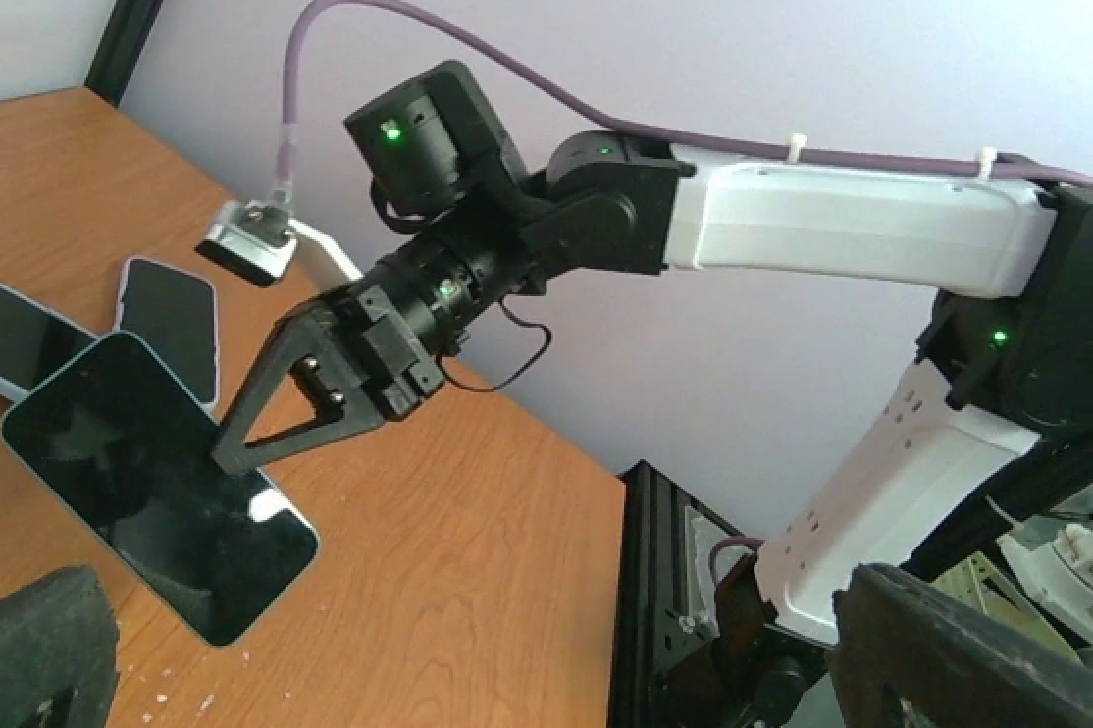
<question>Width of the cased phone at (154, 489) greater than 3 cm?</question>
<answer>yes</answer>
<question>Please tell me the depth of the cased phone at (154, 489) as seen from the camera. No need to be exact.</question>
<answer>It's roughly 35 cm from the lens.</answer>
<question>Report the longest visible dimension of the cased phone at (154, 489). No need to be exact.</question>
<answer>I'd guess 14 cm.</answer>
